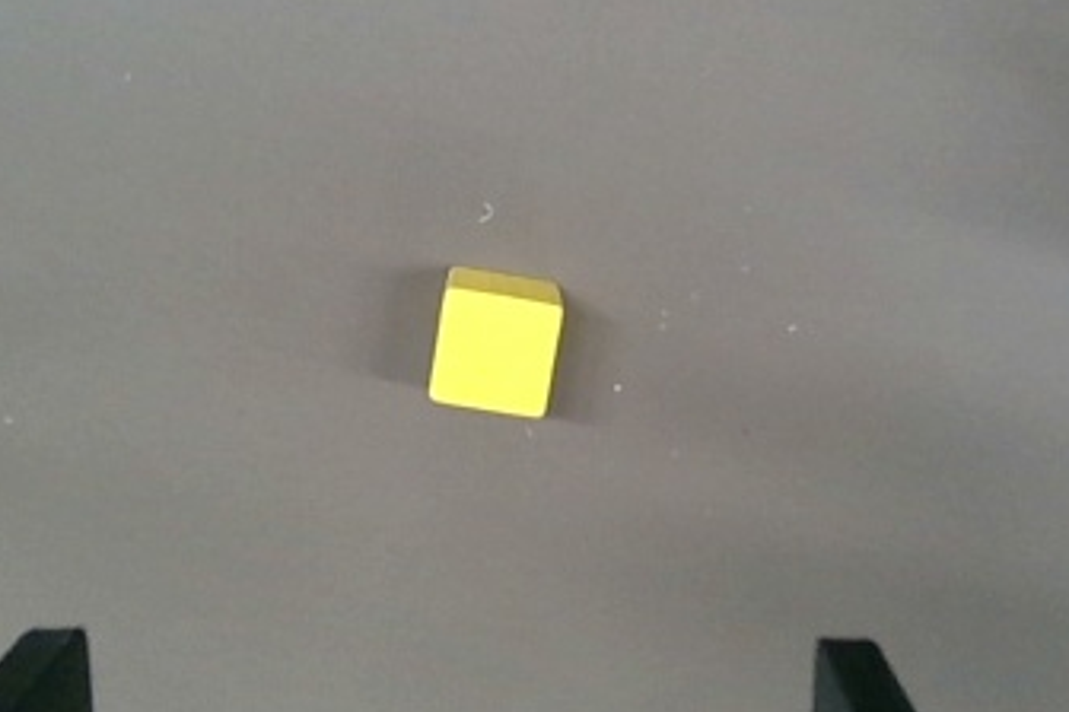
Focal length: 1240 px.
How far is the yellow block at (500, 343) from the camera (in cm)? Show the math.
Actual span ≈ 4.7 cm
Edges: (440, 333), (553, 352)
Apparent span = √((553 - 440)² + (352 - 333)²) = 115 px
Depth = focal length × actual span / apparent span = 1240 × 4.7 / 115 = 50.7 cm
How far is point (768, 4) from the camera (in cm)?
54.0
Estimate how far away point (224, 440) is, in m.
0.57
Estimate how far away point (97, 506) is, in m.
0.57
